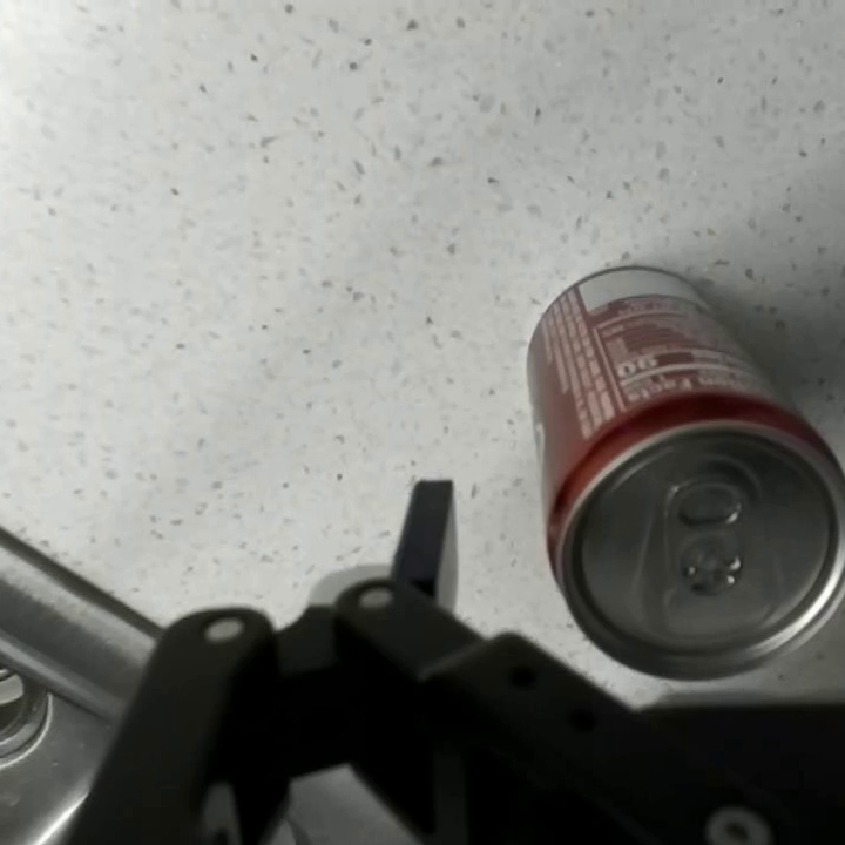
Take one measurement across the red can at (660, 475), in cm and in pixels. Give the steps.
Actual span: about 4.8 cm
Endpoints: (547, 528), (796, 412)
Apparent span = sqrt((796 - 547)^2 + (528 - 412)^2) = 275 px
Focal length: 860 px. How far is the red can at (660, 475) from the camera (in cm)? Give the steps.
Distance from the camera = focal length * actual span / apparent span = 860 * 4.8 / 275 = 15.0 cm
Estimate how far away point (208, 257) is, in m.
0.229
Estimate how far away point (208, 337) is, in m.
0.239
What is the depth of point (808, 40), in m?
0.212
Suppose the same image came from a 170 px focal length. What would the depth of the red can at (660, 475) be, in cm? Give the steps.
Distance from the camera = focal length * actual span / apparent span = 170 * 4.8 / 275 = 3.0 cm
